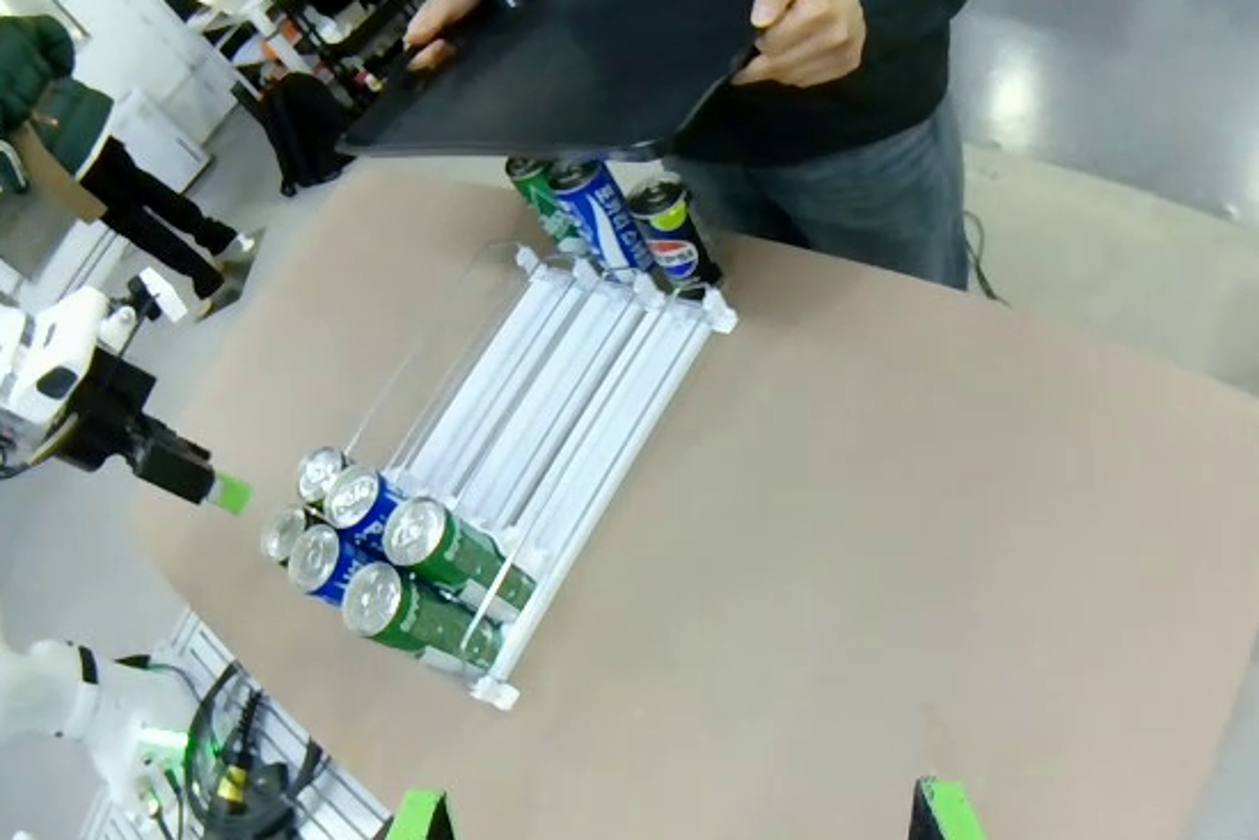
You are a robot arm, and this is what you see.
Nearer to camera: the green can seen at [388, 609], or the Pepsi can seen at [678, 243]?
The green can.
what's the real distance the can rack seen at [525, 440] to the Pepsi can seen at [678, 243]
About 8.5 inches.
Is the breadth of the green can seen at [388, 609] smaller than 0.9 inches?
No.
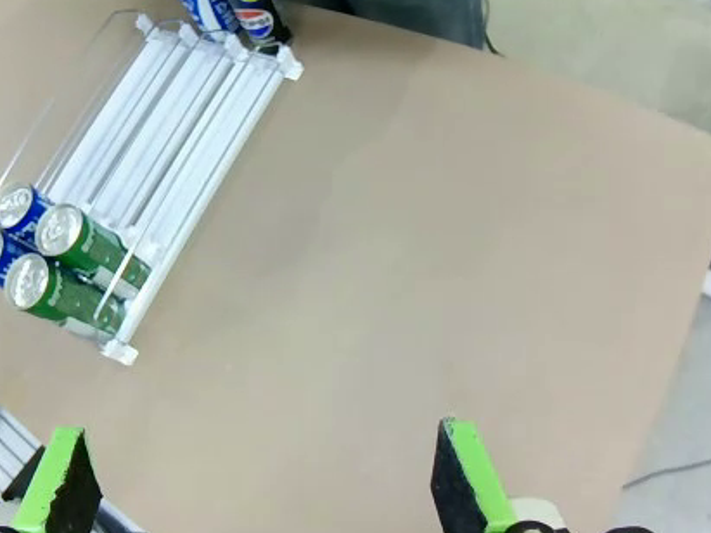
Nearer to camera: the green can seen at [40, 288], or the can rack seen at [151, 146]?
The green can.
what's the real distance the can rack seen at [151, 146] to the green can seen at [40, 288]
About 10.0 inches.
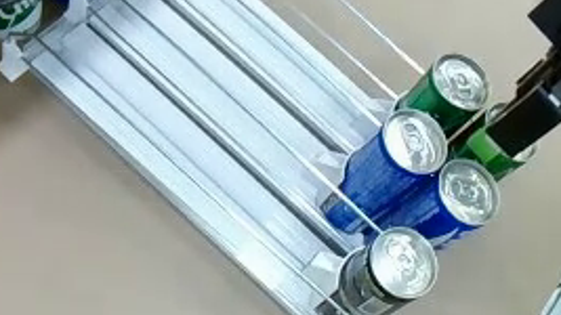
Nearer to camera: the can rack seen at [225, 70], or the green can seen at [450, 91]?
The green can.
what's the real distance the green can seen at [450, 91] to the can rack seen at [225, 70]
About 8.3 inches.
